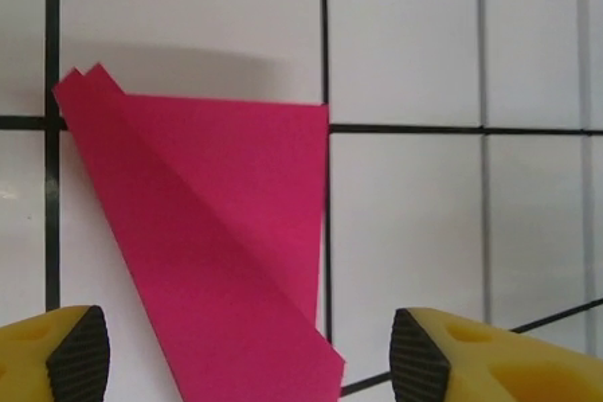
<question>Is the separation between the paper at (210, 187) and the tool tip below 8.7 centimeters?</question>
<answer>yes</answer>
